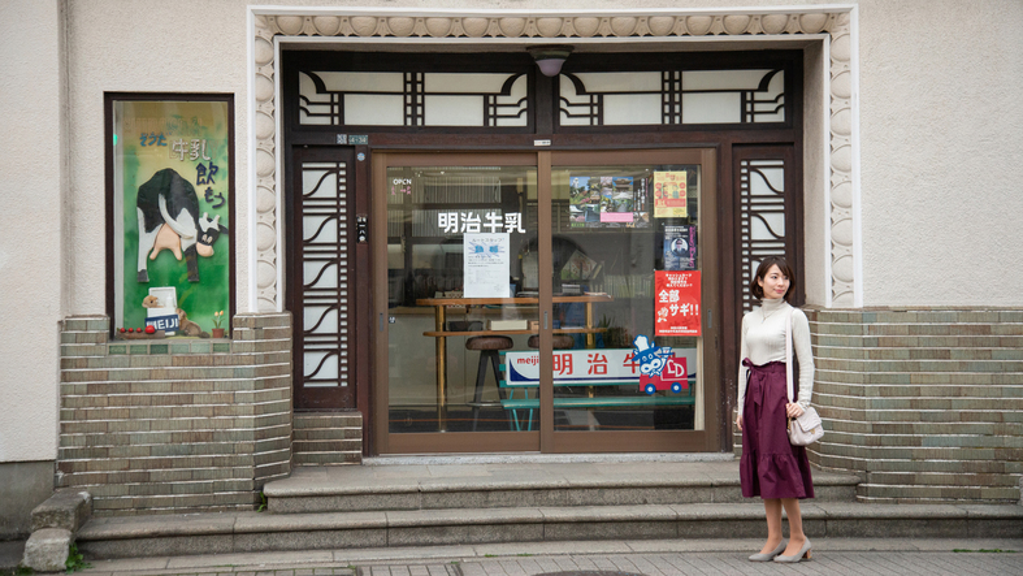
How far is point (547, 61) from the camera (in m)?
7.324
